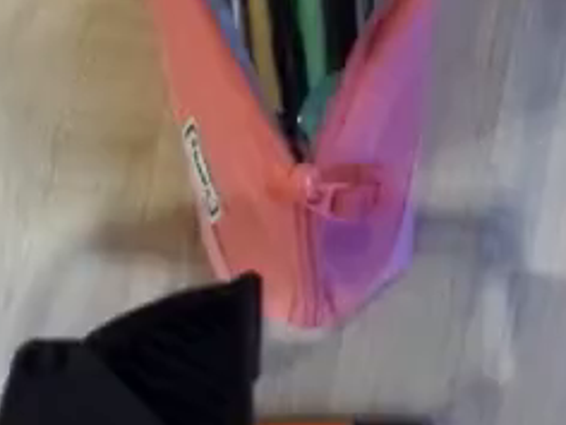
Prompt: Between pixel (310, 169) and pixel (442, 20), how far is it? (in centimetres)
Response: roughly 13.4 cm

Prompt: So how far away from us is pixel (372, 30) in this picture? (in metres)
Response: roughly 0.290 m

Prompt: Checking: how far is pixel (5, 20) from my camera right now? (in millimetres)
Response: roughly 374 mm

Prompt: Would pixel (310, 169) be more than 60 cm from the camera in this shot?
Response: no

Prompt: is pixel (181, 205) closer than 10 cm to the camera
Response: no

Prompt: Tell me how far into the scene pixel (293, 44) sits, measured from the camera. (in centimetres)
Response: roughly 33.7 cm

